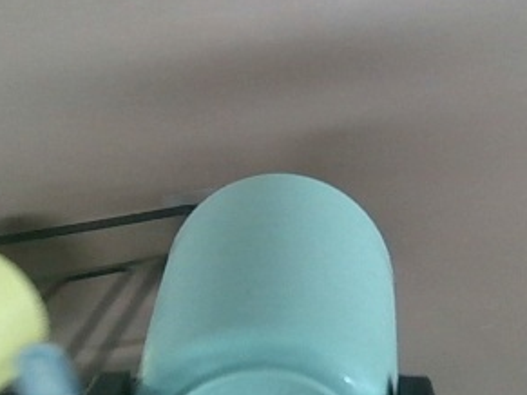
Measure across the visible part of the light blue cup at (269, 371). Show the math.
Actual span ≈ 5.3 cm
Edge pixels: (143, 367), (396, 377)
Span in the image = sqrt((396 - 143)^2 + (377 - 367)^2) = 253 px
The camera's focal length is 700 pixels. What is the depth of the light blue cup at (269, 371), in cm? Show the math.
Distance from the camera = focal length * actual span / span in the image = 700 * 5.3 / 253 = 14.7 cm
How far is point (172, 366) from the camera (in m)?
0.139
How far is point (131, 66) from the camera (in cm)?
39.5
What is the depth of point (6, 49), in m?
0.393
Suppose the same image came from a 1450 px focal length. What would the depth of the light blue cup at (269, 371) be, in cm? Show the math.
Distance from the camera = focal length * actual span / span in the image = 1450 * 5.3 / 253 = 30.4 cm
